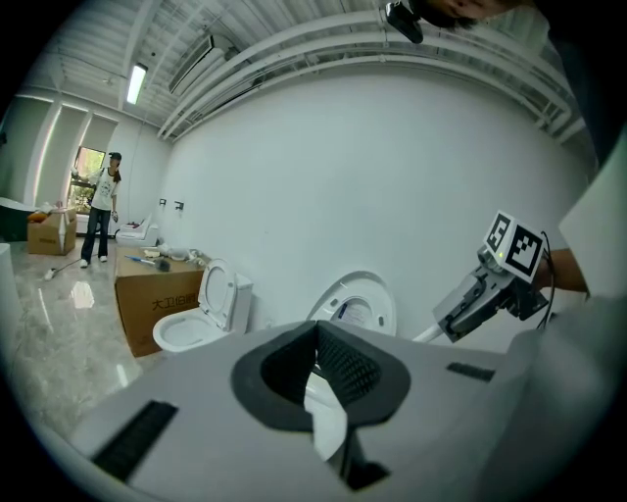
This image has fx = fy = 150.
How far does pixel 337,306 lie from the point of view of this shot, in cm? 64.9 centimetres
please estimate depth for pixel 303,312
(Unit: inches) 33.5 inches
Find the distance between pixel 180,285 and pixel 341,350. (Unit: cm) 124.6 centimetres
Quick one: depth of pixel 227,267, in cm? 81.3 centimetres
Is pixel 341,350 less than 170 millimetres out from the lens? yes
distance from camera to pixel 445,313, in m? 0.177 metres
